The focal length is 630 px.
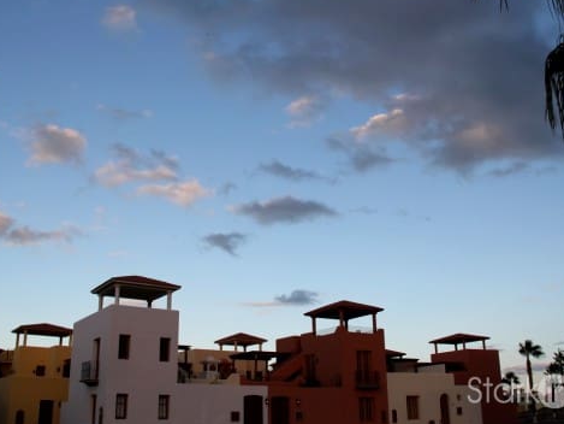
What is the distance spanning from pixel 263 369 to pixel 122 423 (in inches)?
1011

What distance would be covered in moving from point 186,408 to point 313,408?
843cm

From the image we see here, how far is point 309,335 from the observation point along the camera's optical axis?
142 feet

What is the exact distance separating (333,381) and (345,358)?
164 cm

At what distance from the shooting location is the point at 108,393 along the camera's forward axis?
30.5 m

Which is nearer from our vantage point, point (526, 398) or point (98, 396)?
point (98, 396)

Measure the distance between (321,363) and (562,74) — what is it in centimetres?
3509

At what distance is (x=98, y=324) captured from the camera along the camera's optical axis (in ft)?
109

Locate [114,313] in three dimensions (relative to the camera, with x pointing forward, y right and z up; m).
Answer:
(31.58, -8.28, -5.03)

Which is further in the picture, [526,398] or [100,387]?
[526,398]

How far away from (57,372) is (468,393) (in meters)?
29.3

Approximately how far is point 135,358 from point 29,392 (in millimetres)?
10047

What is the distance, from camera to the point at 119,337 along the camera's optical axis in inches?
1241

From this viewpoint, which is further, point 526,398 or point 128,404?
point 526,398

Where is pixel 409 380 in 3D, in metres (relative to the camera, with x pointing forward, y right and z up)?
(42.95, 8.65, -11.37)

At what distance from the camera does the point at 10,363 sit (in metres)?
45.4

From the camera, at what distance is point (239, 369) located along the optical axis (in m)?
55.8

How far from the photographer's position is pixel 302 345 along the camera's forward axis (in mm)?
43722

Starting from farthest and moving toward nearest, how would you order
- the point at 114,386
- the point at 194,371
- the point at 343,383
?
the point at 194,371
the point at 343,383
the point at 114,386

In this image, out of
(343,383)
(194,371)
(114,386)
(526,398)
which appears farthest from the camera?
(526,398)

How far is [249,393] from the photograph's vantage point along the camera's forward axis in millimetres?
35536

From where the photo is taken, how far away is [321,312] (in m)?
42.1

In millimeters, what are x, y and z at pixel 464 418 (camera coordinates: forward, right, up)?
(45650, 13186, -14870)
